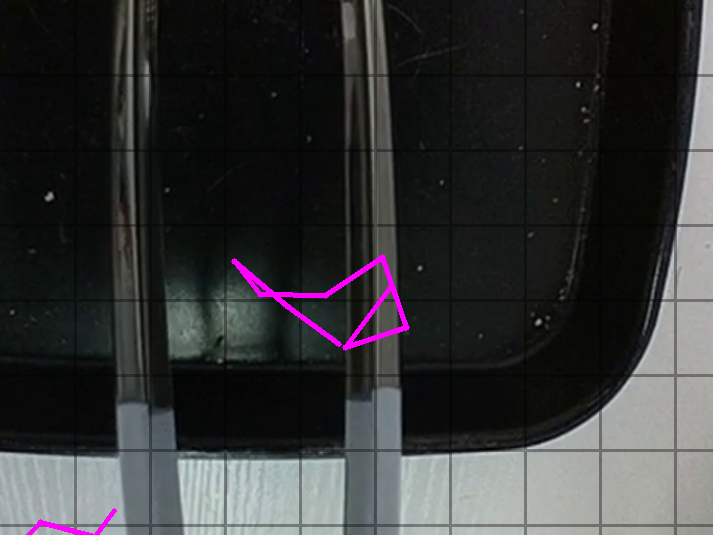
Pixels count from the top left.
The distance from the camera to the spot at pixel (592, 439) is 21 cm.
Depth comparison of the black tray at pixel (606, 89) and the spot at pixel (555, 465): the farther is the spot at pixel (555, 465).
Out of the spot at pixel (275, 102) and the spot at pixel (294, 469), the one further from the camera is the spot at pixel (294, 469).
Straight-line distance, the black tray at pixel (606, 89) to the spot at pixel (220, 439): 14 cm.
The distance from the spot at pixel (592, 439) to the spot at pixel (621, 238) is 7 cm.
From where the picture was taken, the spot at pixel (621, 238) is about 18 cm away.
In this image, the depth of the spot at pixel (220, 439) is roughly 16 cm.
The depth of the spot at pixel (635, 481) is 22 cm.
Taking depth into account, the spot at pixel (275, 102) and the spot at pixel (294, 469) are 11 cm apart.
